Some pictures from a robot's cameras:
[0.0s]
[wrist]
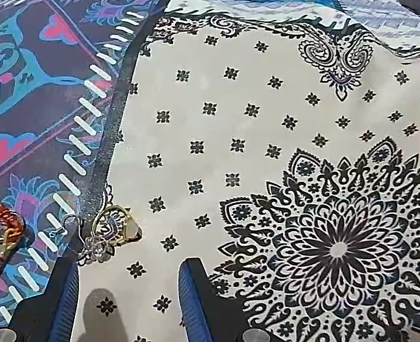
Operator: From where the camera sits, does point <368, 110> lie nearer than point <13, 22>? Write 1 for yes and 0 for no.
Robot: 1
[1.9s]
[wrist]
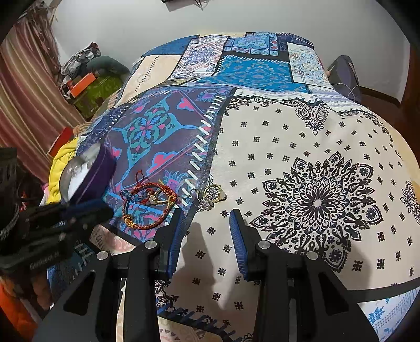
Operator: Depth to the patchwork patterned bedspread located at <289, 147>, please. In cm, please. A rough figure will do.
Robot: 15
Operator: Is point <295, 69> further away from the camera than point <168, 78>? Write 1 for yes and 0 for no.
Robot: 0
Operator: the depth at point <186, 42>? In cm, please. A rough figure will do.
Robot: 53
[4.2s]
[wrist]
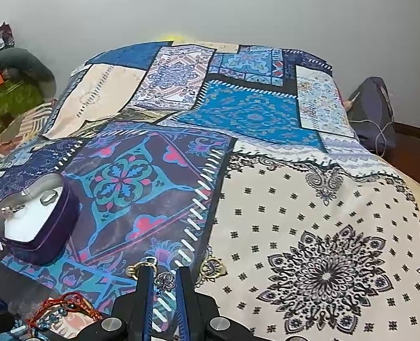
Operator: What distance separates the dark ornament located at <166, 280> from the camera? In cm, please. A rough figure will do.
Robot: 19
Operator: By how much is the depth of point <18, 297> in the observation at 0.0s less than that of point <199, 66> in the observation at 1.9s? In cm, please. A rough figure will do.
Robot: 33
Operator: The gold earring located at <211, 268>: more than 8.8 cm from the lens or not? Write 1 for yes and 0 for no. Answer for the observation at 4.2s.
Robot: 1
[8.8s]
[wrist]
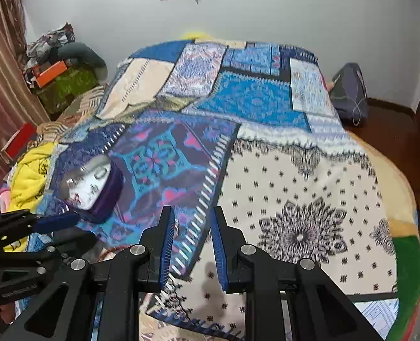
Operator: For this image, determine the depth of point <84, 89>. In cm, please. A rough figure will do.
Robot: 136
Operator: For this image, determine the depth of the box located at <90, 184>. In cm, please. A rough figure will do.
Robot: 25
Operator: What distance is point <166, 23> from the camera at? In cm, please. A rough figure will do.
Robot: 112
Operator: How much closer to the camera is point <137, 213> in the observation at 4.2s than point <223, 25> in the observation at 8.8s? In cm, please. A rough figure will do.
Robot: 85
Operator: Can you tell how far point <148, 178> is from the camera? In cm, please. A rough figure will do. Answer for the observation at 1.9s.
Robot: 18
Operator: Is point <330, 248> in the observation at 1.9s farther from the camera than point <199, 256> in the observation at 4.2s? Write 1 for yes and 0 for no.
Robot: 0
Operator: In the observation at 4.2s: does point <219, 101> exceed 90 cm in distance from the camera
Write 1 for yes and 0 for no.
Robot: 0
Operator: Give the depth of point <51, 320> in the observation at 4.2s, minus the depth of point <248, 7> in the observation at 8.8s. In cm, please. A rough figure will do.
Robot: -80
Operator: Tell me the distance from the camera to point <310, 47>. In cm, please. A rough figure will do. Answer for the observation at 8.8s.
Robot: 107
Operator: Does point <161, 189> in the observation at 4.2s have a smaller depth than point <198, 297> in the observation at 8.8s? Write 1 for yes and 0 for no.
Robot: 0
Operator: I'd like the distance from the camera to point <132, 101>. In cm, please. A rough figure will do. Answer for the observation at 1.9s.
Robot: 30
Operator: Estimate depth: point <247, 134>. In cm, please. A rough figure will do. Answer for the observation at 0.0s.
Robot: 17
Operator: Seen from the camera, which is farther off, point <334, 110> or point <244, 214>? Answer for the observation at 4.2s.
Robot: point <334, 110>
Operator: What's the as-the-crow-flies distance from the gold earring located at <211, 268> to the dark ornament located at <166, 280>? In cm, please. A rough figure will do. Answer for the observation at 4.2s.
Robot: 4
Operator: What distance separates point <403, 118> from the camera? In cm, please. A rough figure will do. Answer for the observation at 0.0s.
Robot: 15
